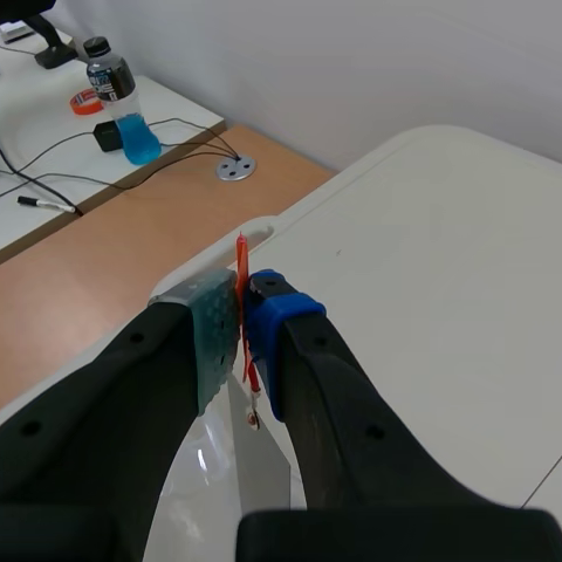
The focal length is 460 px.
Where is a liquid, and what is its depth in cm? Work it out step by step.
Location: (143, 146)
Endpoints: (126, 116), (149, 162)
Apparent size = sqrt((149 - 126)^2 + (162 - 116)^2) = 51 px
Real size ≈ 9.2 cm
Depth = focal length * real size / apparent size = 460 * 9.2 / 51 = 83.0 cm
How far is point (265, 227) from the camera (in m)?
0.410
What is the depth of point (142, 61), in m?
1.116
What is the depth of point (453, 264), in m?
0.353
